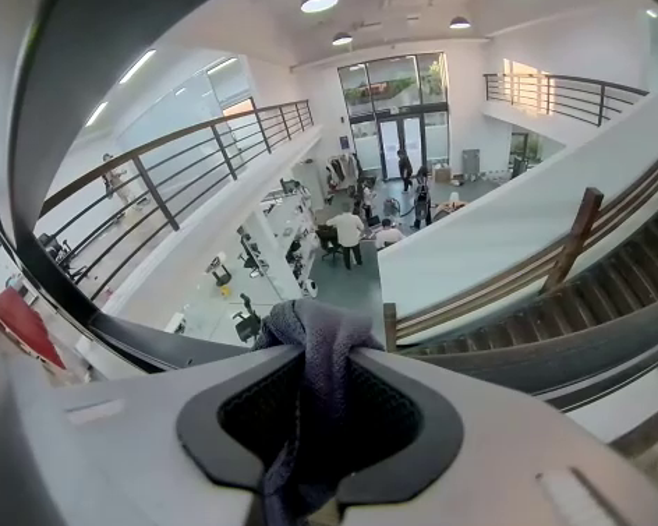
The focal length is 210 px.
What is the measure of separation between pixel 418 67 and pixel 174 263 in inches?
274.16

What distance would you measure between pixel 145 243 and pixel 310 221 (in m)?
3.645

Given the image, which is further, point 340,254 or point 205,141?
point 340,254

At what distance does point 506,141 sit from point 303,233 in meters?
6.688

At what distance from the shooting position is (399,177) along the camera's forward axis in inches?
253.16

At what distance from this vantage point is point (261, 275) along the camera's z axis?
16.530 feet

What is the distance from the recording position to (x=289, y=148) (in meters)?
3.618

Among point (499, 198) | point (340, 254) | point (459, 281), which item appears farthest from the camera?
point (340, 254)

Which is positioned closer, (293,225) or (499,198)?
(499,198)

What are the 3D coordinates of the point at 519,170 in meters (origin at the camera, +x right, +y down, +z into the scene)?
(5.892, -2.757, 4.756)

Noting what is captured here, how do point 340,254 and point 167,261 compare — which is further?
point 340,254

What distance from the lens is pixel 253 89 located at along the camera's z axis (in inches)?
116.40

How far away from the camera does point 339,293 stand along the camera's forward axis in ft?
12.802

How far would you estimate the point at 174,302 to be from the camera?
55.98 inches

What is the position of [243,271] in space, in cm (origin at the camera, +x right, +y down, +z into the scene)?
(-226.5, 23.6, 534.1)

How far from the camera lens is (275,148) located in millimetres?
3498

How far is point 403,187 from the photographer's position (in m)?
6.083

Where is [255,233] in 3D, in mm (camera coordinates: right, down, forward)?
(-1071, -421, 2955)

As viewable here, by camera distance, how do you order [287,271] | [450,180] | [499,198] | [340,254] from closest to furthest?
[499,198] < [287,271] < [340,254] < [450,180]

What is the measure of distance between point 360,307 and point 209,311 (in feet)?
11.661

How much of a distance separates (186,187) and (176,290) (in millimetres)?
1022

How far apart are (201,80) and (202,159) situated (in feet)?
9.379

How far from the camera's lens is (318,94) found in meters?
4.866
